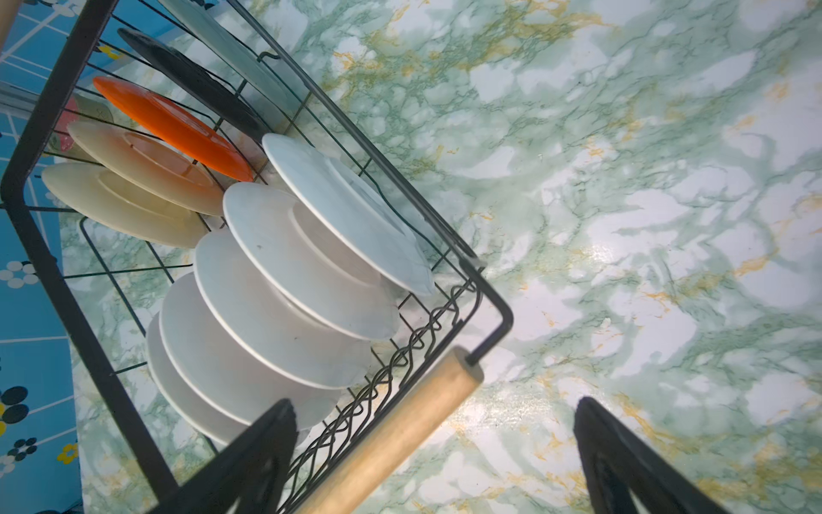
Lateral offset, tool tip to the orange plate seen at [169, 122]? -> 23.6 cm to the left
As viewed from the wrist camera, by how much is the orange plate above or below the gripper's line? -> 6.8 cm up
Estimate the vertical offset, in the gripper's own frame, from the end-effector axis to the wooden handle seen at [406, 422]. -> 4.3 cm down
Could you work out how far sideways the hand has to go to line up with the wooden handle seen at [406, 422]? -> 1.2 cm to the left
